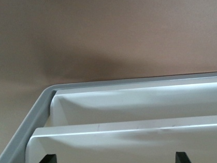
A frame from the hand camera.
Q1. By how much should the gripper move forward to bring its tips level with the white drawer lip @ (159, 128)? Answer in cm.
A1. 3.1 cm

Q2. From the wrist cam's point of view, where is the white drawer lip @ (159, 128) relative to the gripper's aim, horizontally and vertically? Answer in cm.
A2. right by 3.9 cm, up by 1.4 cm

